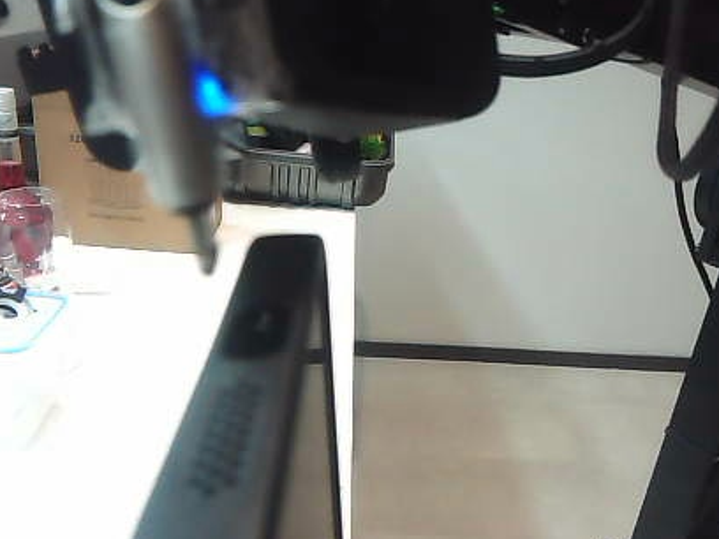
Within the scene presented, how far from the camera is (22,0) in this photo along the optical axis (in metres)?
0.155

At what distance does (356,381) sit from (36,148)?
138.4 cm

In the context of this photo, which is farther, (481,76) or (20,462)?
(20,462)

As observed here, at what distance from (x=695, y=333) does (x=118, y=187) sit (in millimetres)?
1938

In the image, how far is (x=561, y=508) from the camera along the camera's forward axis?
1.898 meters

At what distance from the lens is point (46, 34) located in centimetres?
15.7

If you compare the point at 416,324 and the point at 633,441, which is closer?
the point at 633,441

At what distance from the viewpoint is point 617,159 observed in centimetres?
228.6

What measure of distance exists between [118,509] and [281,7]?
0.692m

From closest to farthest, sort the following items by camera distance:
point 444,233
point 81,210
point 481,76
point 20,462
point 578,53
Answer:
point 481,76, point 578,53, point 20,462, point 81,210, point 444,233

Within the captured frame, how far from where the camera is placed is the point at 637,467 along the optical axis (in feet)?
6.814

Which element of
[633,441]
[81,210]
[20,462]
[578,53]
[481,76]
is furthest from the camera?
[633,441]

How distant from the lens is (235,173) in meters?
1.488

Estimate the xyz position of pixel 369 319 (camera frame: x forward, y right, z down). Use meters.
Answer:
(2.518, 0.031, 0.159)

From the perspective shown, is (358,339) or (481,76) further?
(358,339)

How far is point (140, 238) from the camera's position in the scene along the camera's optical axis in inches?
49.60

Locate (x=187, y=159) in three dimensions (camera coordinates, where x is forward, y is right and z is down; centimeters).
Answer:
(7.1, -1.5, -1.0)

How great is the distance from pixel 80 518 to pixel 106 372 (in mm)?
252

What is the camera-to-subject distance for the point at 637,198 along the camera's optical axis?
7.650ft

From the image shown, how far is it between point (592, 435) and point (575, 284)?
486 millimetres

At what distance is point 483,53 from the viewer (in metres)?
0.138

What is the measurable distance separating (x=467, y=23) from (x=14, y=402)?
2.356 ft

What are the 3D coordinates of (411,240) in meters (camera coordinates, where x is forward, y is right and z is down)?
(2.409, 0.157, -0.088)
